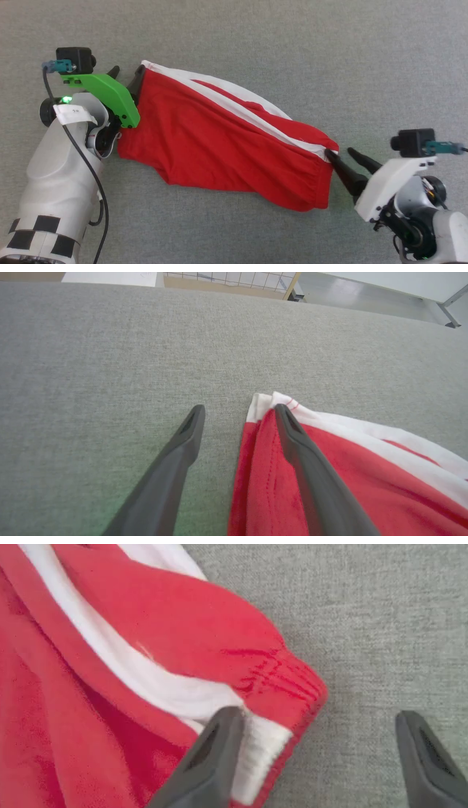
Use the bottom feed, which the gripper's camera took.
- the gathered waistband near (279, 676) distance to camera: 12.0 centimeters.
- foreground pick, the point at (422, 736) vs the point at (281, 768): The point at (422, 736).
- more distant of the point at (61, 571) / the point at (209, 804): The point at (61, 571).
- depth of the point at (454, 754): 9.5 centimeters.
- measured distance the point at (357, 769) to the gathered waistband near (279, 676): 3.6 centimeters.
